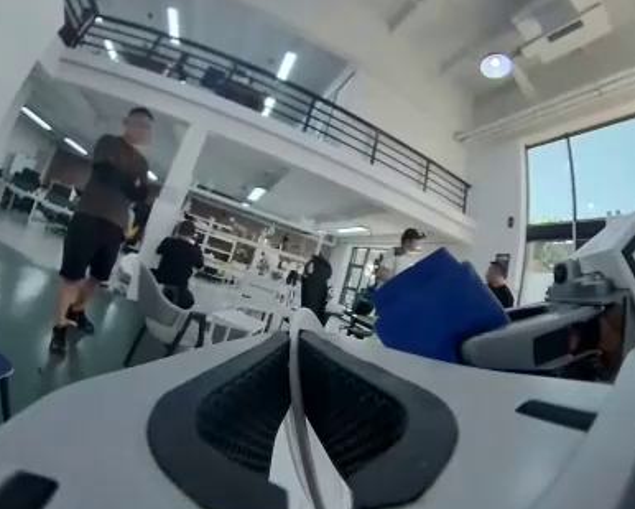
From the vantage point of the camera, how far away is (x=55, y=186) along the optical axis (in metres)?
4.126

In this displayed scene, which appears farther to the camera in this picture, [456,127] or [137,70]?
[456,127]

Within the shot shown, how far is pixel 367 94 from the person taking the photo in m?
3.926

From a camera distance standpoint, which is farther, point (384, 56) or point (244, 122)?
point (384, 56)

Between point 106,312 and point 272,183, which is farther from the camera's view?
point 272,183

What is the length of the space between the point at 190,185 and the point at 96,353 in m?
2.038

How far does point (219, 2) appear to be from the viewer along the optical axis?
272.3 cm

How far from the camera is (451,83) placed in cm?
465.2

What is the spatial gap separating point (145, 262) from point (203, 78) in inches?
120.33

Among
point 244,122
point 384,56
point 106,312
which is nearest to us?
point 106,312

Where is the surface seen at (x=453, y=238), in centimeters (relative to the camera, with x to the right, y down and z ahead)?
(265.0, -25.5, 465.4)

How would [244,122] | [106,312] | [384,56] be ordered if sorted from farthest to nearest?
[384,56] → [244,122] → [106,312]

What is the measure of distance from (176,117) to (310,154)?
6.028 ft

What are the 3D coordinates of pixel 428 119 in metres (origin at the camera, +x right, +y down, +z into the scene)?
(2.392, -2.712, 4.550)

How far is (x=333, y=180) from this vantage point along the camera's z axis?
134.77 inches

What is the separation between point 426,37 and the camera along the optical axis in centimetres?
369.4

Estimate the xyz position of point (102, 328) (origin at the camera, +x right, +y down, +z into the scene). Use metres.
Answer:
(-1.753, 0.701, 1.653)

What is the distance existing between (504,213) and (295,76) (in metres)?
5.637

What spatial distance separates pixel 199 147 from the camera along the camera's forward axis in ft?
8.669

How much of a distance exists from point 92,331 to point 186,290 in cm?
106.1

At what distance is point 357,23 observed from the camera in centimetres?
354.9

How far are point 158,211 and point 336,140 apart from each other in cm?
278.7

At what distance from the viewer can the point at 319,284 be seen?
5.742ft
